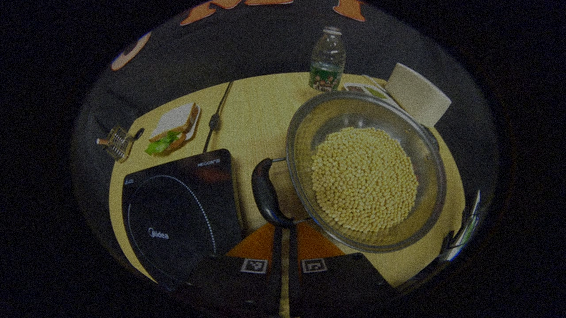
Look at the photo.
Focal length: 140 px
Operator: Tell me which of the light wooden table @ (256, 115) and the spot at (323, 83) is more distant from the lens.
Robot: The light wooden table @ (256, 115)
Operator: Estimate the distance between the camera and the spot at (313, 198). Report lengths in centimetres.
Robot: Approximately 16.6 centimeters
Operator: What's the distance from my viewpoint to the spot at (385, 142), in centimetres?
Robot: Approximately 20.2 centimeters
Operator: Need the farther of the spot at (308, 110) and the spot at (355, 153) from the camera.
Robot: The spot at (355, 153)
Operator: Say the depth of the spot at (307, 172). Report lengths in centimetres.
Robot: Approximately 18.2 centimeters
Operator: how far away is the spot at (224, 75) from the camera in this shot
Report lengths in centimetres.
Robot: Approximately 37.2 centimeters
